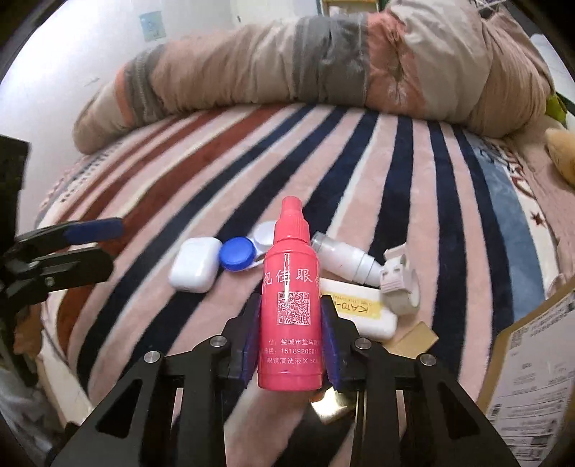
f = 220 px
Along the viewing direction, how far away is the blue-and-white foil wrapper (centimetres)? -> I can't see the blue-and-white foil wrapper here.
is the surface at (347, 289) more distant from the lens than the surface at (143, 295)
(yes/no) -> no
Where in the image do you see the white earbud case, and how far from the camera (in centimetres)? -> (195, 264), 16.9 cm
